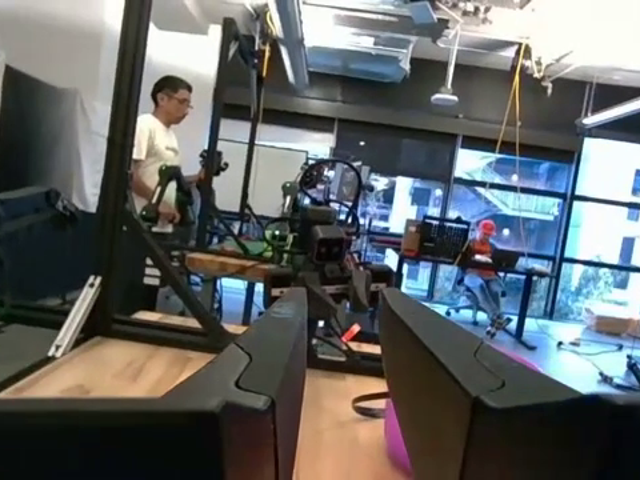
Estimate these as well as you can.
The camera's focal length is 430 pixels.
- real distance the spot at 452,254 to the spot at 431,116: 1.50 m
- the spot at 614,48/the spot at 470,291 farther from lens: the spot at 470,291
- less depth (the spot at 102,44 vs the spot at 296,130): the spot at 102,44
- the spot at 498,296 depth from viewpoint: 4.69 m
